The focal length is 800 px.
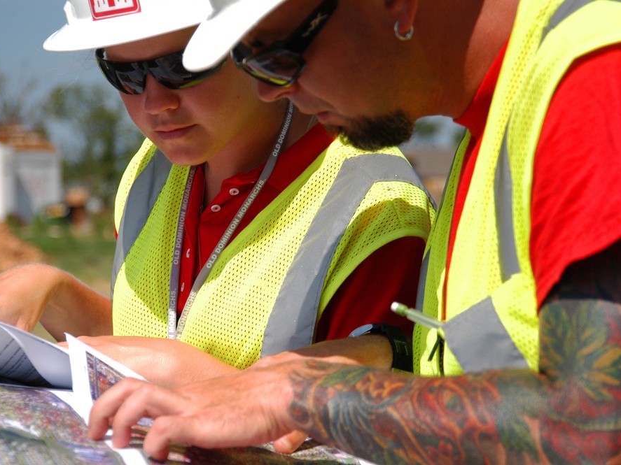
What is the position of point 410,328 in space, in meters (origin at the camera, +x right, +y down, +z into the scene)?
(0.26, 0.25, 2.09)

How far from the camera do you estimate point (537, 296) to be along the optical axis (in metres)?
1.19

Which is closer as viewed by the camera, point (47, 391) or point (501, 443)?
point (501, 443)

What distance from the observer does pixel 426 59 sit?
150cm

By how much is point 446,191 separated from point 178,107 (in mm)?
830

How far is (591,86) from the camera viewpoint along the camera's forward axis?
1.15 m

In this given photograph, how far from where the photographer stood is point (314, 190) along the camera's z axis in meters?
2.21

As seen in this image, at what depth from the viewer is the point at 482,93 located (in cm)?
154

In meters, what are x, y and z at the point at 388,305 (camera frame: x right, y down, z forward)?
(0.20, 0.19, 2.03)

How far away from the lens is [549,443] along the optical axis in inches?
45.7

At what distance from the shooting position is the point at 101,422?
4.67 feet

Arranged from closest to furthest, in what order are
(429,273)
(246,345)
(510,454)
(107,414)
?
(510,454)
(107,414)
(429,273)
(246,345)

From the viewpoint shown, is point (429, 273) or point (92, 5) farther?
point (92, 5)

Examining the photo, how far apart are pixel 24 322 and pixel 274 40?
49.6 inches

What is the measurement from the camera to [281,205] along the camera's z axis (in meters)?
2.22

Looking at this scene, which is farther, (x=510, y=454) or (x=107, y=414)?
(x=107, y=414)

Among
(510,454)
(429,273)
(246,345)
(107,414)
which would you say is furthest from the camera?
(246,345)

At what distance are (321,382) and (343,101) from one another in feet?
1.73

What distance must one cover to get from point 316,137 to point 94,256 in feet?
36.6

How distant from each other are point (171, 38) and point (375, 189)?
2.25ft

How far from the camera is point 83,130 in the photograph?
3860cm

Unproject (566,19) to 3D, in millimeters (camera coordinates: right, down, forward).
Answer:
(415, -347, 1297)

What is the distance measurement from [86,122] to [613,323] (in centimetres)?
3938
